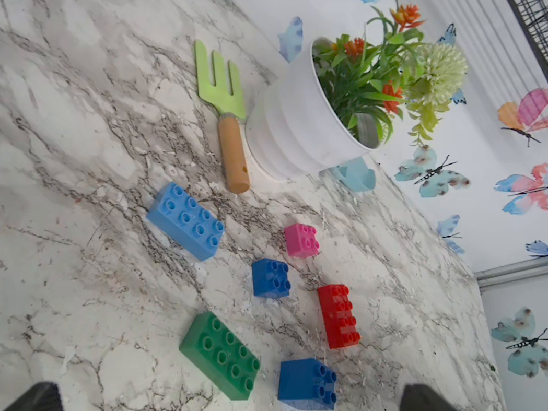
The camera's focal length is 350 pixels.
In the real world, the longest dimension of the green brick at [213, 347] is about 6.6 centimeters.
